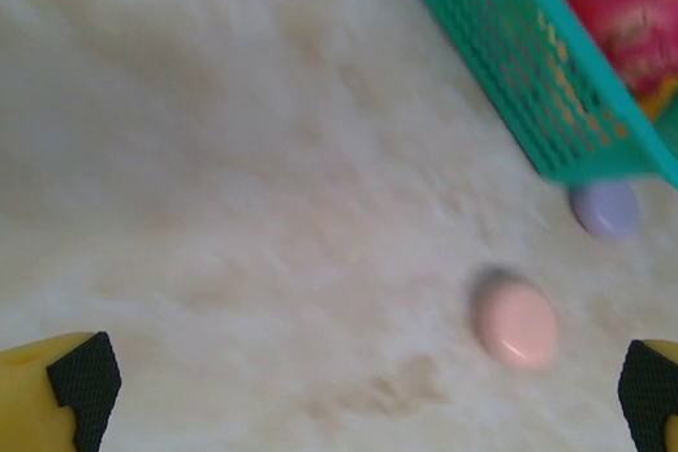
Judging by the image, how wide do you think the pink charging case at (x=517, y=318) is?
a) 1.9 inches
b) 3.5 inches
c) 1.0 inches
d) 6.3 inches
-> a
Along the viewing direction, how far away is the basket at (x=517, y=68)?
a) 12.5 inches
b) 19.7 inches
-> a
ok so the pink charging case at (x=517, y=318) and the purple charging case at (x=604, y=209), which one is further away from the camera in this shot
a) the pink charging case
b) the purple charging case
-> b
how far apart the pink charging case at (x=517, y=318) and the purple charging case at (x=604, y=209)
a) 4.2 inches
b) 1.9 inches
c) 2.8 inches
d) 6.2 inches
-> a
